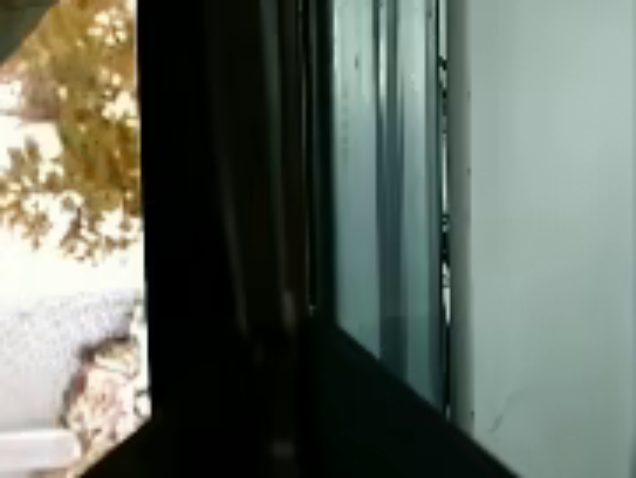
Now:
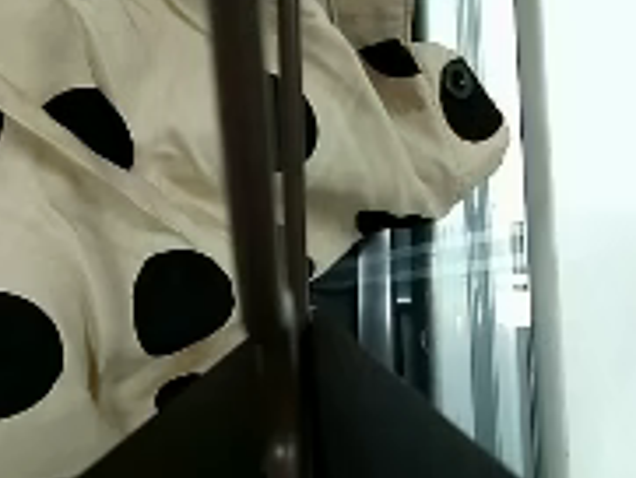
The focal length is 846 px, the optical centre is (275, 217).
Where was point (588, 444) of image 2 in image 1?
[497, 76]
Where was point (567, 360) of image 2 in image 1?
out of view
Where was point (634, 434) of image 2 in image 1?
[549, 68]
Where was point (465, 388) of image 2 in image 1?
[362, 11]
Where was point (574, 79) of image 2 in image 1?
out of view
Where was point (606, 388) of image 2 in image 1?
[521, 18]
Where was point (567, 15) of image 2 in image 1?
out of view
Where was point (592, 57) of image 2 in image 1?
out of view
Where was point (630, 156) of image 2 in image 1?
out of view
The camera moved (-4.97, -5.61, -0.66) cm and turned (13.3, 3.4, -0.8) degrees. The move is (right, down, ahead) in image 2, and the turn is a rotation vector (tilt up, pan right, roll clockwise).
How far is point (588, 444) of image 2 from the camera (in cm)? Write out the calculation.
In image 1: (497, 76)
Lens distortion: small
Corrected for the turn = (497, 76) rotated by (-13.3, -3.4, 0.8) degrees = (442, 277)
Disparity in y = 277 - 444 = -167 px
Pixels from centre = 277 - 217 = 60 px
Depth = (focal length × move down - pixels from centre × move ahead) / disparity = (846 × (-5.61) - 60 × (-0.66)) / (-167) = (-4746.06 - (-39.6)) / (-167) = -4706.46 / (-167) = 28.2 cm
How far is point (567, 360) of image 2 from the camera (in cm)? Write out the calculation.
In image 1: out of view, so can't triangulate
Estimated depth ≈ 28.2 cm
